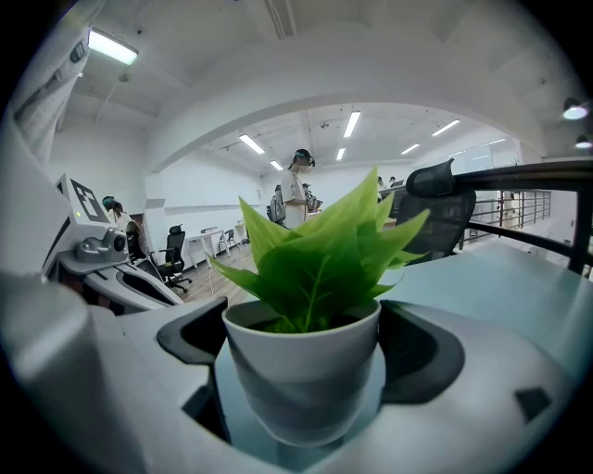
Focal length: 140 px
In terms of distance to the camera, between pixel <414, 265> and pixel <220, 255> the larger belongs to pixel <220, 255>.
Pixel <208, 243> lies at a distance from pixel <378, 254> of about 13.6 feet.
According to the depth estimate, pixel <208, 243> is 10.9 feet from the camera.
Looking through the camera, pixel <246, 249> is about 13.3 feet away.
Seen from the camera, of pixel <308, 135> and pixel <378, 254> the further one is pixel <308, 135>.
